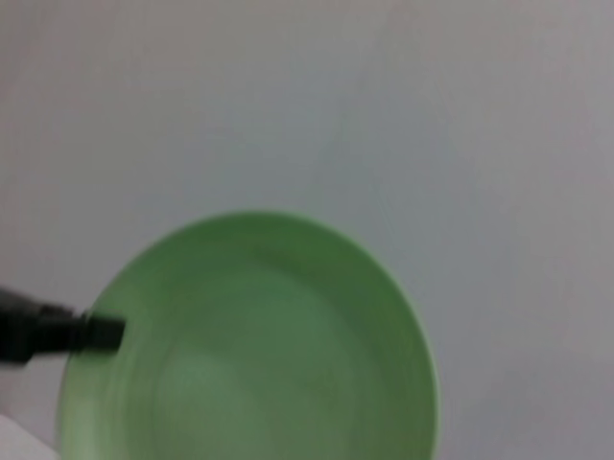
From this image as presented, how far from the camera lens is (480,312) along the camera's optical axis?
1.864 feet

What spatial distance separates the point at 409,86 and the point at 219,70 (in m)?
0.236

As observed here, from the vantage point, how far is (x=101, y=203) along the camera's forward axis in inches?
28.63

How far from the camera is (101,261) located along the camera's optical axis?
703 millimetres

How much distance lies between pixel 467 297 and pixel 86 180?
487 mm

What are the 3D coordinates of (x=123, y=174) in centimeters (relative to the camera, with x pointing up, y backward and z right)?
(7.1, -73.2, -23.8)

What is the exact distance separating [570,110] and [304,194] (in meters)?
0.294

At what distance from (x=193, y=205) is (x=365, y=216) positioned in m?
0.211

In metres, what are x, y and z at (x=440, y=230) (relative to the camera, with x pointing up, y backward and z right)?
(0.001, -0.608, 0.133)

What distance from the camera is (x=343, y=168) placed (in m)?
0.664

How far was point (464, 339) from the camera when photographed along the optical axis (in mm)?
564

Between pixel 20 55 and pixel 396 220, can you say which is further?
pixel 20 55

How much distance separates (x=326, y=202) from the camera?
0.658 m

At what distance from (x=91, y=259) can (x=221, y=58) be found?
29.3cm

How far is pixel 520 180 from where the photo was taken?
0.599 metres

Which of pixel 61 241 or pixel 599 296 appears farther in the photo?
pixel 61 241

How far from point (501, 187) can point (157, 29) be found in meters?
0.470

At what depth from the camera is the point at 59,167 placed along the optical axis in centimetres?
75.3

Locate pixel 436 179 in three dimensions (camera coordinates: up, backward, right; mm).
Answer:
(56, -627, 132)

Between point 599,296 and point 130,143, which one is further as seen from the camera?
point 130,143

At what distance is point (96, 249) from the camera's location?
2.329ft
